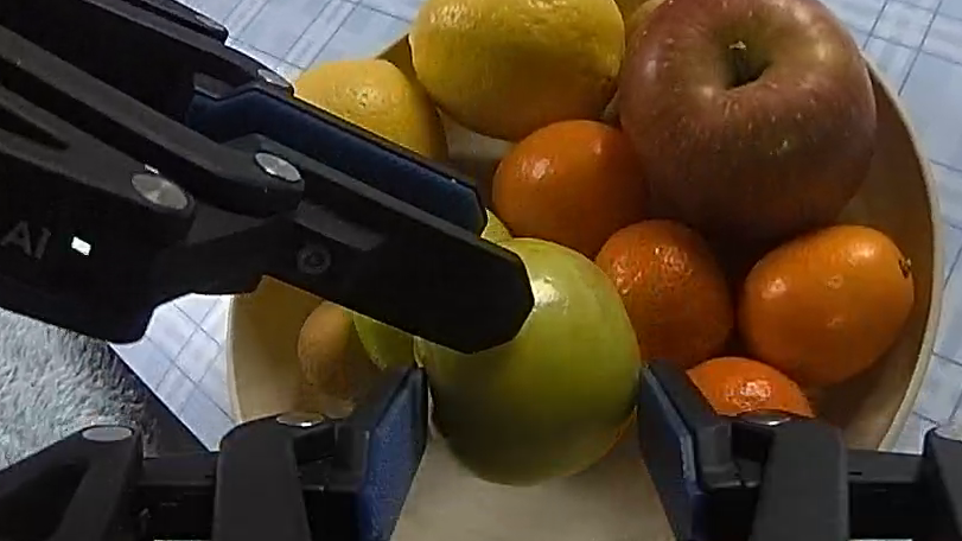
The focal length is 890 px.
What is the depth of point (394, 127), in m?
0.235
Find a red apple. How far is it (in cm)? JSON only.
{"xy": [746, 97], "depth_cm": 18.7}
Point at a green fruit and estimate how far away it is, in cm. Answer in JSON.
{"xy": [535, 407], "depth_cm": 13.2}
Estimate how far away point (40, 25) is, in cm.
13.9
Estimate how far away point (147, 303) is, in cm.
9.3
